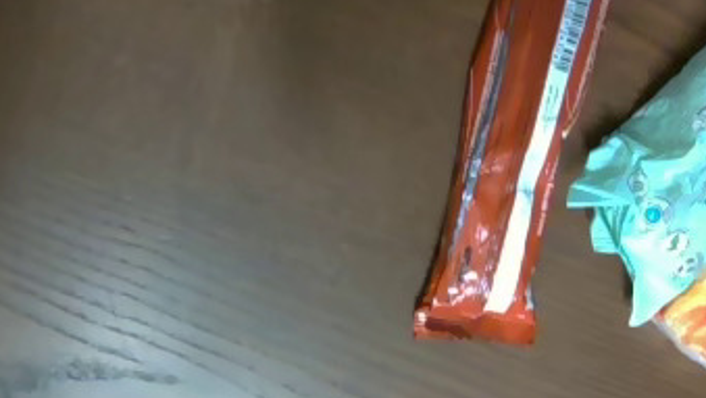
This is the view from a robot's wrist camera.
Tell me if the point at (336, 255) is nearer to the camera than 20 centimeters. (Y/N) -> N
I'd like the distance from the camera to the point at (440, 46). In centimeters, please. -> Around 28.4 centimeters.
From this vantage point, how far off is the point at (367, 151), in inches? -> Roughly 11.2 inches from the viewpoint.
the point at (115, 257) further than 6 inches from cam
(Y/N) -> Y
